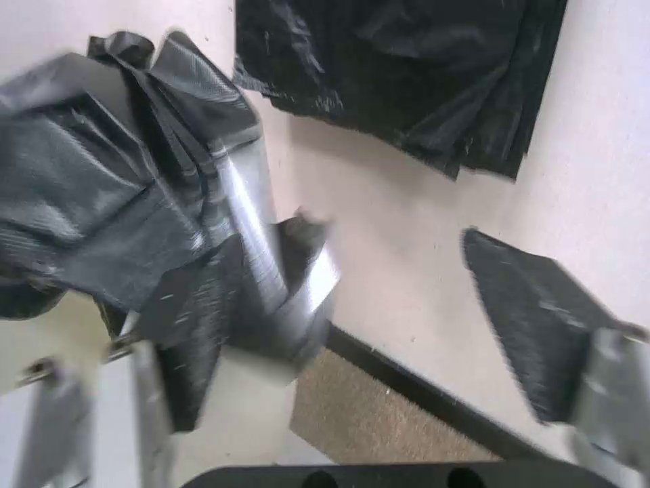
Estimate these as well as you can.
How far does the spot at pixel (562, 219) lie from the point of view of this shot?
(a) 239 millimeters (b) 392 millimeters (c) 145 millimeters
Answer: b
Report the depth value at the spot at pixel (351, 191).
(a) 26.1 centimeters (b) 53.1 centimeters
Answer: b
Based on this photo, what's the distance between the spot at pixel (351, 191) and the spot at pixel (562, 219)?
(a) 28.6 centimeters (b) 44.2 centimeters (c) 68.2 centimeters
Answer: a
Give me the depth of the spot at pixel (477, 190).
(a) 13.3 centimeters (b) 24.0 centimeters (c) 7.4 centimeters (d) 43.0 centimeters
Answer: d
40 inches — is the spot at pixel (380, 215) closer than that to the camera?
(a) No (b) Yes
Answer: b
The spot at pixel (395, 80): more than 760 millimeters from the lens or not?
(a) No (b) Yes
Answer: a
